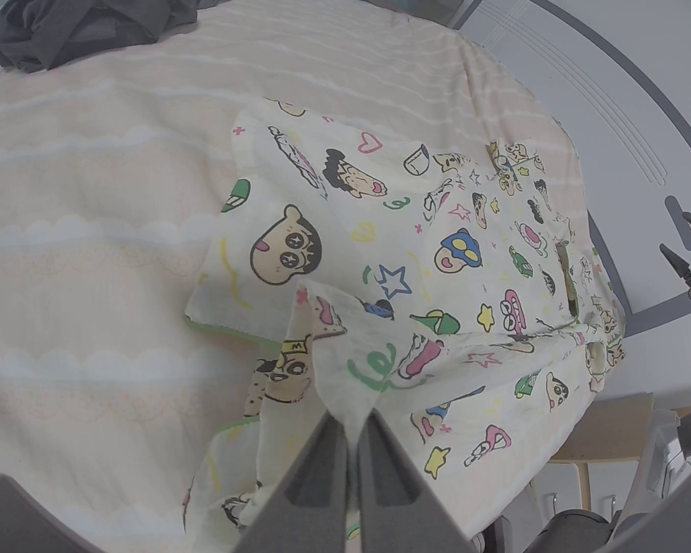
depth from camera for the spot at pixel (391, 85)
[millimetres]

338

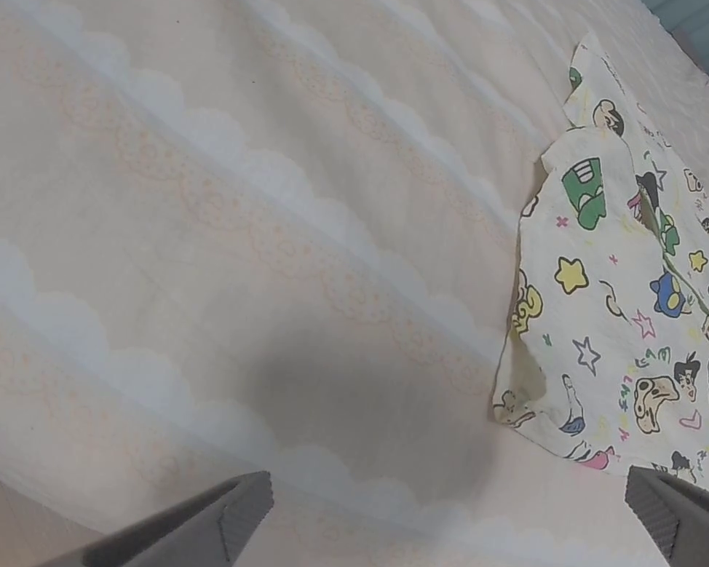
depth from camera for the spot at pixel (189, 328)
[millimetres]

112

